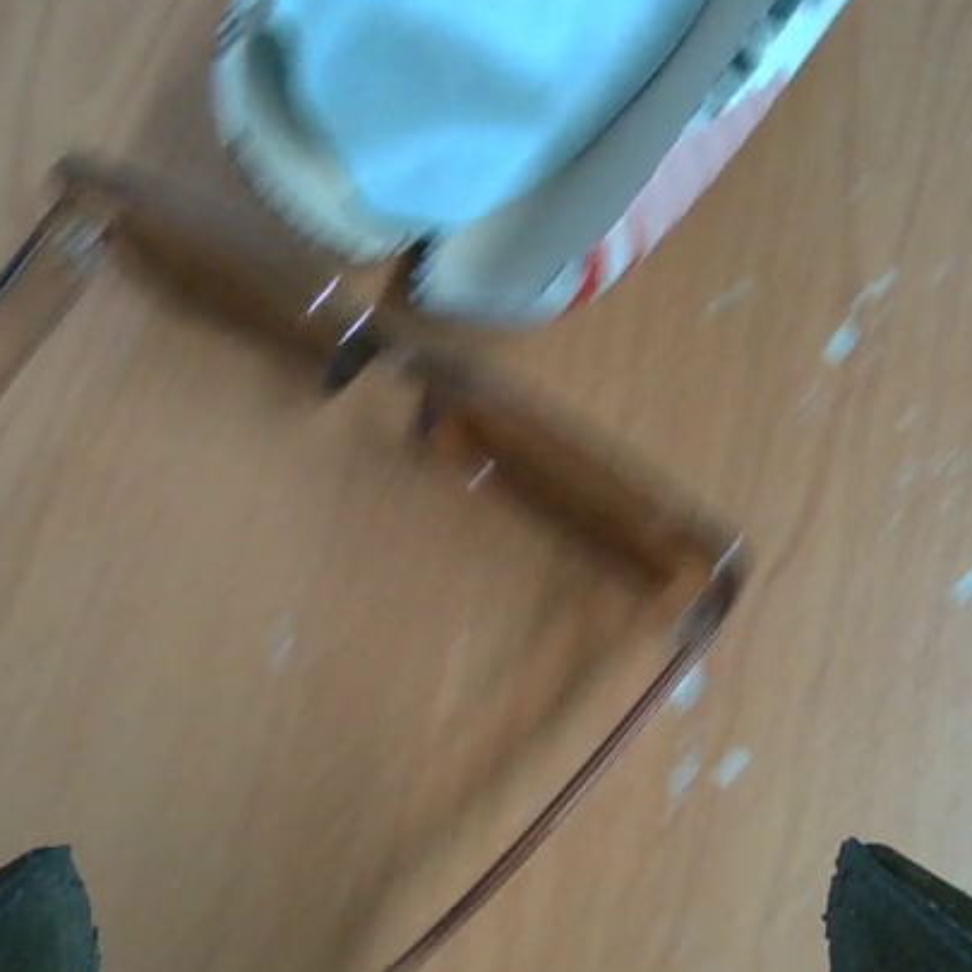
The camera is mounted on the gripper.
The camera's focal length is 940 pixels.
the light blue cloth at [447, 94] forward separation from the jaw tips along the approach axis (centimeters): 13.9
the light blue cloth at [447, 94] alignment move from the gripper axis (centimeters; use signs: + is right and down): -0.2, -7.9
